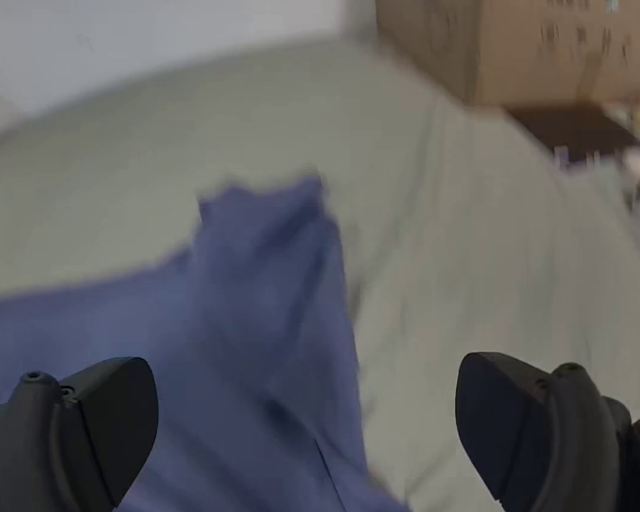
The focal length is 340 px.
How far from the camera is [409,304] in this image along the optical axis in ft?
1.010

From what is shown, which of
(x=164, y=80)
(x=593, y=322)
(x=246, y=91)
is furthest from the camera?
(x=164, y=80)

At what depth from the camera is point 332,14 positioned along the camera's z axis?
2.812ft

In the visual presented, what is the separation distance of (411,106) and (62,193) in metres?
0.639

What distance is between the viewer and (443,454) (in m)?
0.223

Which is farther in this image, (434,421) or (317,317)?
(317,317)

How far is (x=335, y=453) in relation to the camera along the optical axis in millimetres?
229

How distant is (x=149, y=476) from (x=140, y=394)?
0.216 metres

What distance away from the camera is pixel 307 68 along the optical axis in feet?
2.289

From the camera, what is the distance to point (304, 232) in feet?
1.205

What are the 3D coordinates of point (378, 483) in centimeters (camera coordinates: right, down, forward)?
(4.3, 16.7, 21.6)

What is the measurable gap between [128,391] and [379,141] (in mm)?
469

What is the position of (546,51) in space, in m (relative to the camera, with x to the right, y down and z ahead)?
(0.396, -0.330, 0.430)

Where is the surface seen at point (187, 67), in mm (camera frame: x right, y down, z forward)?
(-382, -538, 836)

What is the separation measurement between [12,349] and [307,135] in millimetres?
510

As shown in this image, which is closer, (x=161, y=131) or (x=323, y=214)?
(x=323, y=214)

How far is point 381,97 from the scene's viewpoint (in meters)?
0.568

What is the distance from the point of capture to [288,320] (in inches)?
12.11

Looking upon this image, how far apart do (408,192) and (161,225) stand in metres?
0.312

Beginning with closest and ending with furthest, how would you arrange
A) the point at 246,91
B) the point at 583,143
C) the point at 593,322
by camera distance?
1. the point at 593,322
2. the point at 583,143
3. the point at 246,91

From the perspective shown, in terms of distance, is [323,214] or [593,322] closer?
[593,322]

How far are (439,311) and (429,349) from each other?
0.037 metres

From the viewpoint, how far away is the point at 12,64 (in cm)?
71.9
